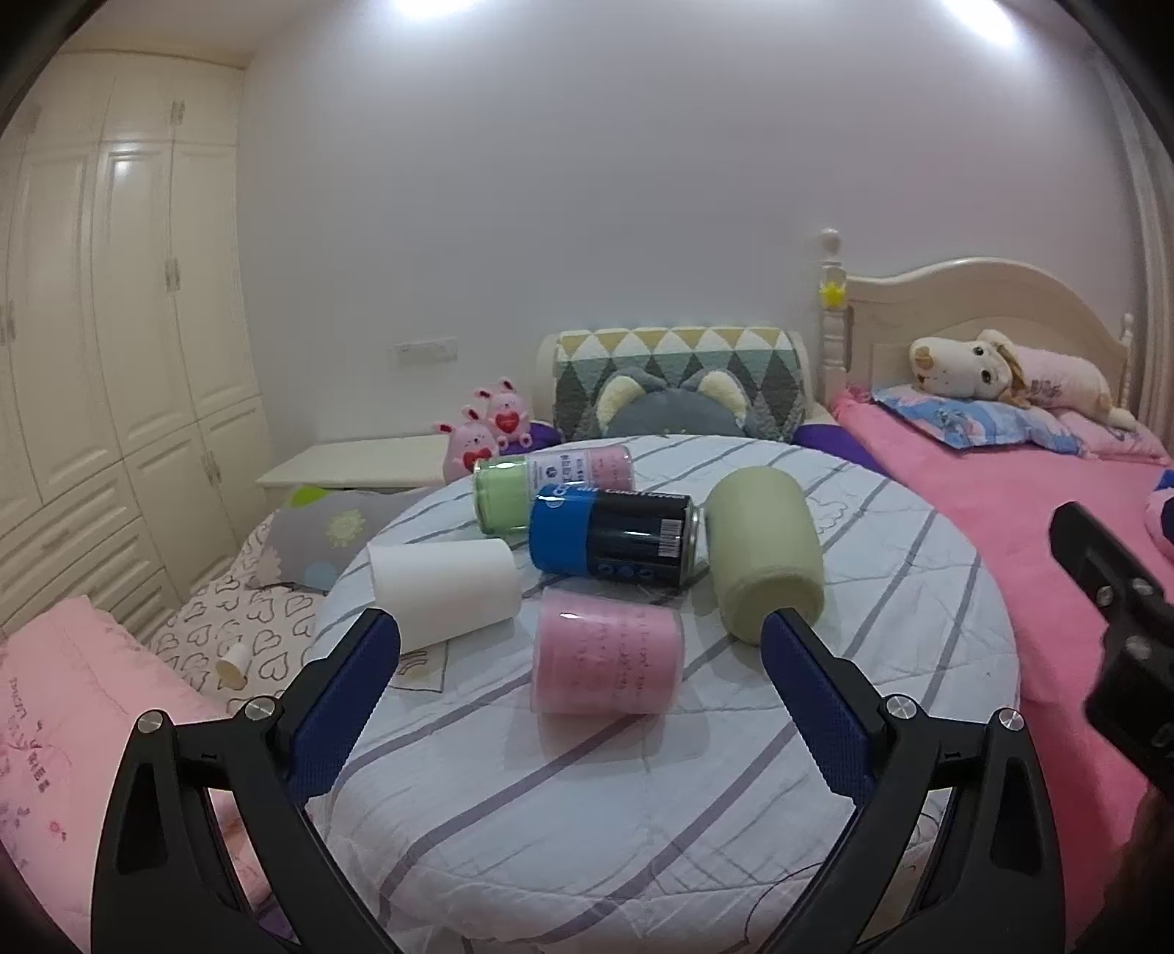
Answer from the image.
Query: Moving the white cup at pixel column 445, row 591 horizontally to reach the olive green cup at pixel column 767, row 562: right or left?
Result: Right.
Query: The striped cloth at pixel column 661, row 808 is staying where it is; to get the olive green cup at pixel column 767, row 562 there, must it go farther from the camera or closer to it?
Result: Closer.
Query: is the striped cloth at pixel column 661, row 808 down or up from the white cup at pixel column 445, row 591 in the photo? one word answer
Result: Down.
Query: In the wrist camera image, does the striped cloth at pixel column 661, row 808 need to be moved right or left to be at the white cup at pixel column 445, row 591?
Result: Left.
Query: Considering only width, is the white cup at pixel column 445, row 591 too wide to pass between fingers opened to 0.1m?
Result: Nope.
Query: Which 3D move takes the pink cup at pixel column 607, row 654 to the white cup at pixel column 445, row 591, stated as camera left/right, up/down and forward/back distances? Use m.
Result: Left: 0.089m, then up: 0.013m, then forward: 0.058m.
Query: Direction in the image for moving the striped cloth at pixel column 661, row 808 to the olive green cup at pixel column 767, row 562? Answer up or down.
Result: Up.
